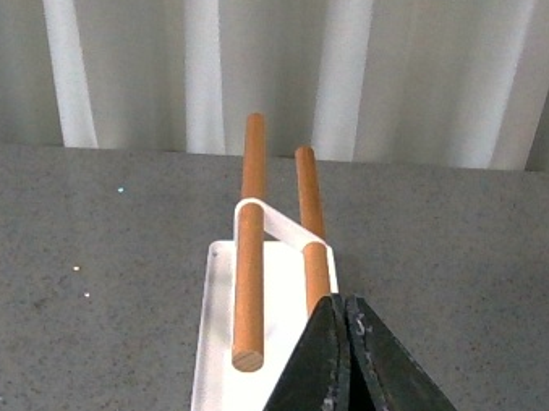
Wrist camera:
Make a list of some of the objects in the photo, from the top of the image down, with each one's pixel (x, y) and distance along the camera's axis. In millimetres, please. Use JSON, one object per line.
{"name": "brown wooden stick", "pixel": [314, 254], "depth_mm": 388}
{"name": "brown wooden stick", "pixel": [248, 300], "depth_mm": 312}

